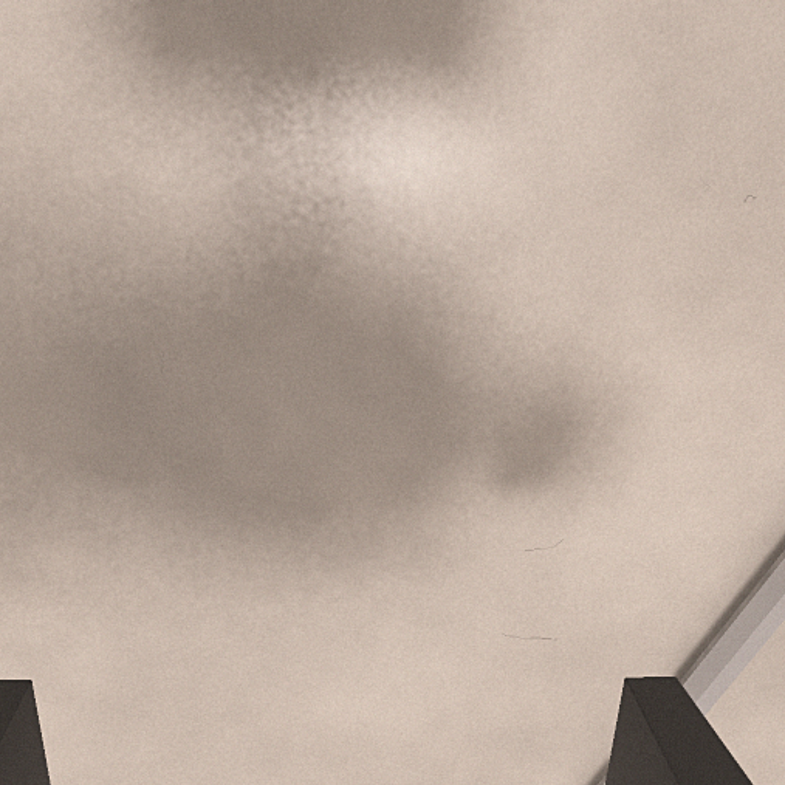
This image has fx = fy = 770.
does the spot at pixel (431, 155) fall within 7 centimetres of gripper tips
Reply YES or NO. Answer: NO
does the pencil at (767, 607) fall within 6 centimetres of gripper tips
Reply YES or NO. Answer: NO
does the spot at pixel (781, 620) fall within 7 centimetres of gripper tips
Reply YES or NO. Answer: NO
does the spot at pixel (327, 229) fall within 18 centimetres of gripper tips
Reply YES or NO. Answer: YES
